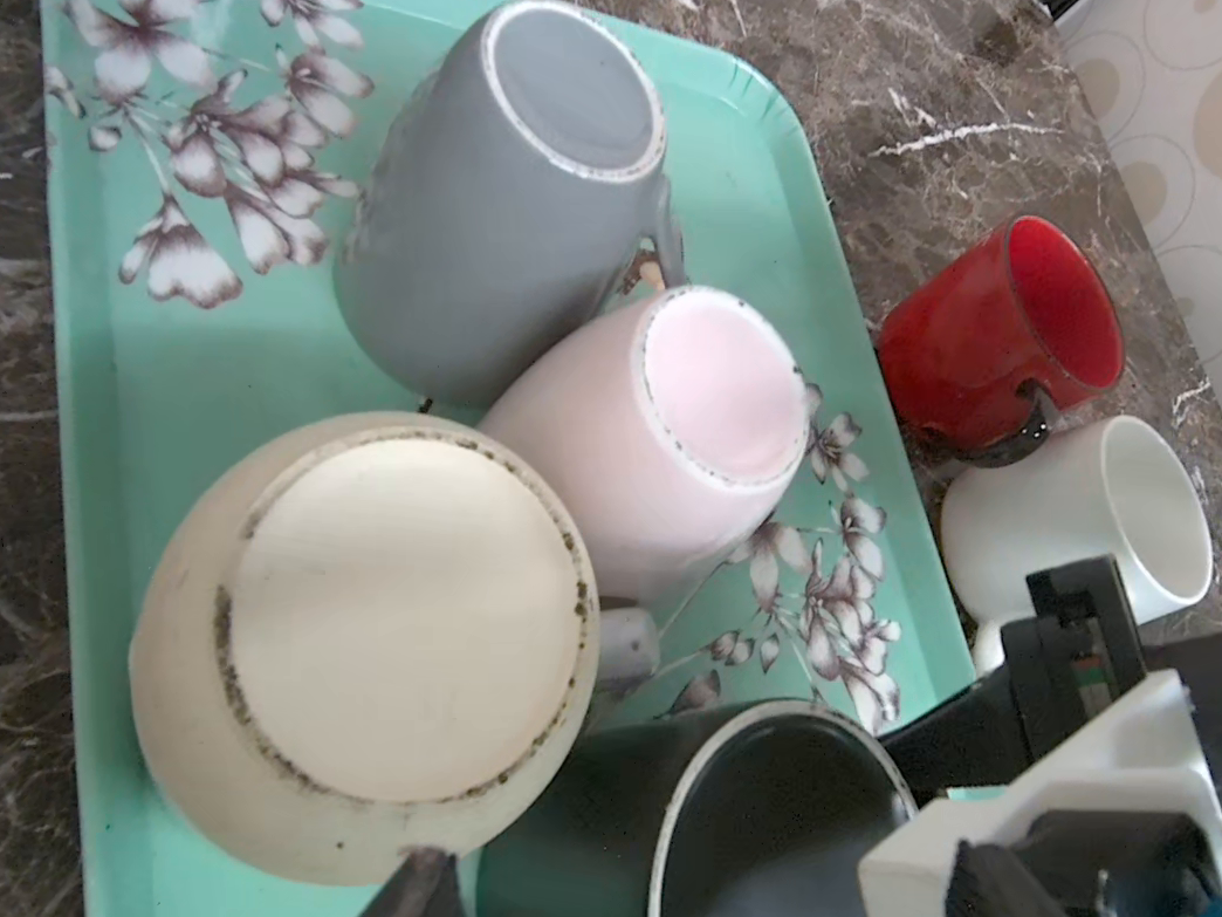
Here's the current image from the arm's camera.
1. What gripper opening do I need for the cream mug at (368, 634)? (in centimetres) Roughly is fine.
8 centimetres
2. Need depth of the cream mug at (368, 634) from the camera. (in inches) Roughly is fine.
6 inches
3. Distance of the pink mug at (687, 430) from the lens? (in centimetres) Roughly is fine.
18 centimetres
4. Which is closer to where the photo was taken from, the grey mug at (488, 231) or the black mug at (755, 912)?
The black mug
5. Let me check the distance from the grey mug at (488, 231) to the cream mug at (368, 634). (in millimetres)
105 millimetres
